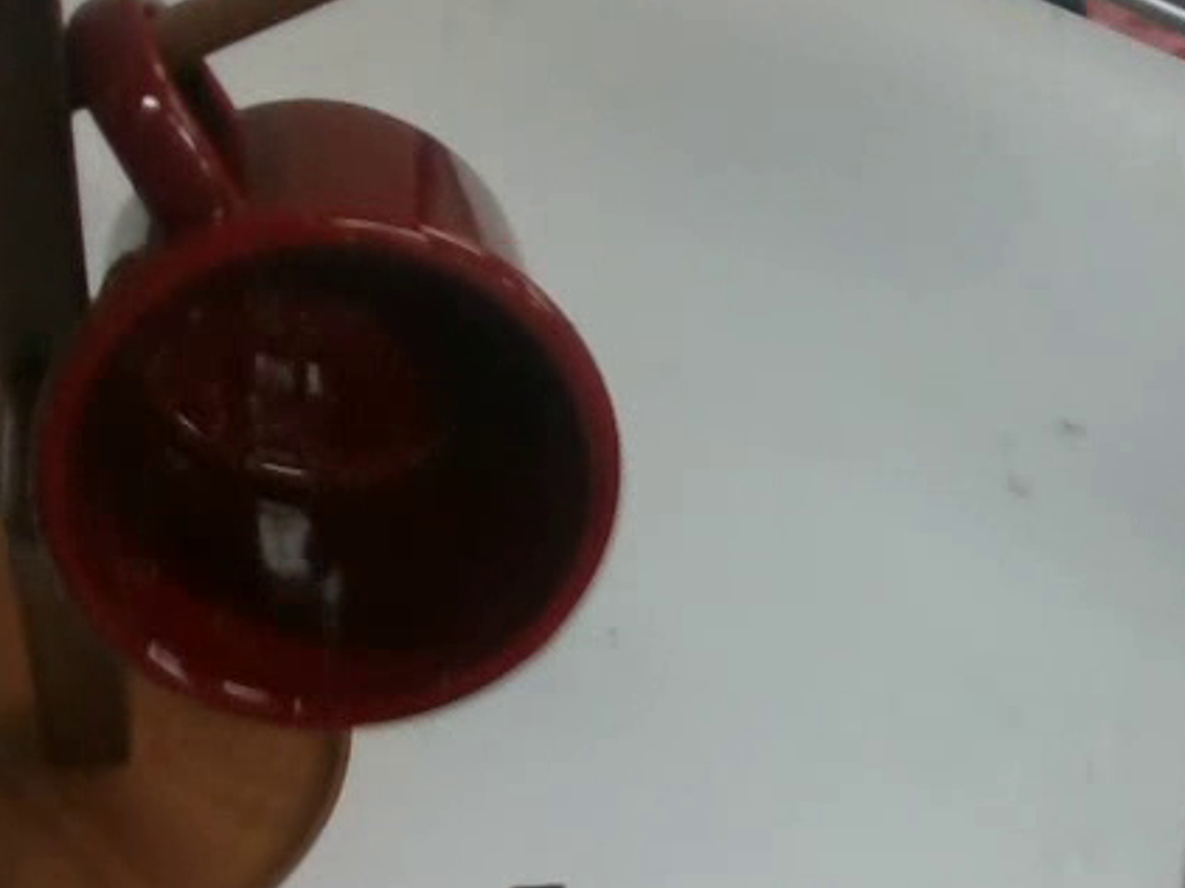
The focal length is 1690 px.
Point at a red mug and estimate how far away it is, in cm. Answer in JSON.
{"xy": [329, 451], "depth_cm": 37.6}
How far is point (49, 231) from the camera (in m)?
0.300
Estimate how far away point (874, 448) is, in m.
0.636
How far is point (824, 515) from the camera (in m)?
0.615
